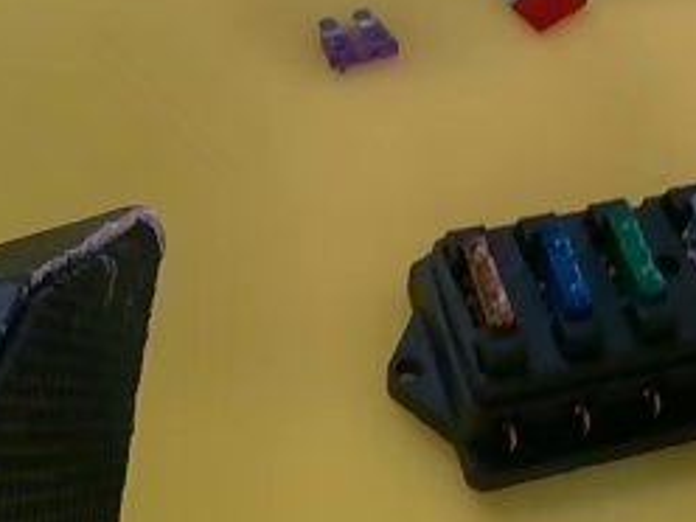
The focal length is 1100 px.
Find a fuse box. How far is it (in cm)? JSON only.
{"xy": [618, 329], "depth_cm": 20.9}
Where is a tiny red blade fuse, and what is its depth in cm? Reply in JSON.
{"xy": [481, 273], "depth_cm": 20.6}
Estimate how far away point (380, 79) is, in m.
0.283
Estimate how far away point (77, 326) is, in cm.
8.0
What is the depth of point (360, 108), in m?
0.277
